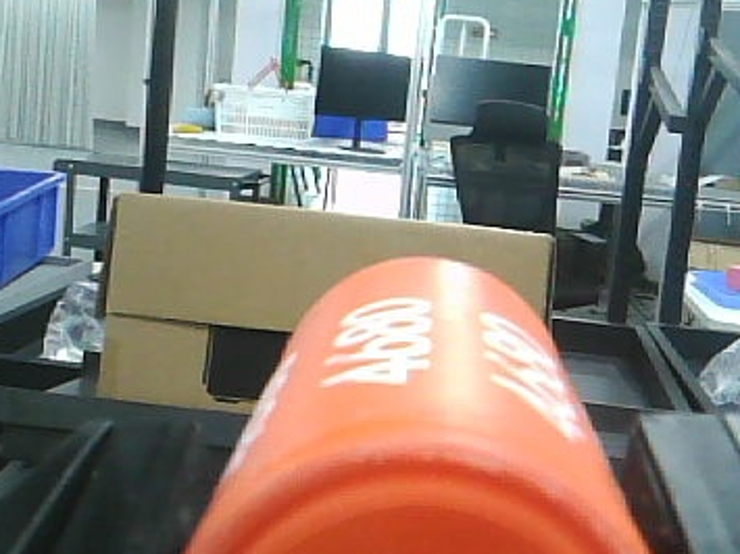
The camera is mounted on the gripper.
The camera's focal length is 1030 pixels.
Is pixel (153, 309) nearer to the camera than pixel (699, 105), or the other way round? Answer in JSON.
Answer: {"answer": "pixel (153, 309)"}
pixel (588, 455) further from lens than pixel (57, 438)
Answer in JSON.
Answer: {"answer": false}
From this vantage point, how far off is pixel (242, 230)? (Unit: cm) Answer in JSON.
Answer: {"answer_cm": 109.6}
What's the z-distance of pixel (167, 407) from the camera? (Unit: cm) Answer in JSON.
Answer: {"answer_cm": 108.6}
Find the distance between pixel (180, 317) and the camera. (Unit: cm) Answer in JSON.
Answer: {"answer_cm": 111.3}
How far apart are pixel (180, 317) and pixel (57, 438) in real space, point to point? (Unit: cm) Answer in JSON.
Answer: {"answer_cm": 17.2}
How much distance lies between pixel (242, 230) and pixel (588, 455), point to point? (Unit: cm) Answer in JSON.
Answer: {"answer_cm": 101.7}
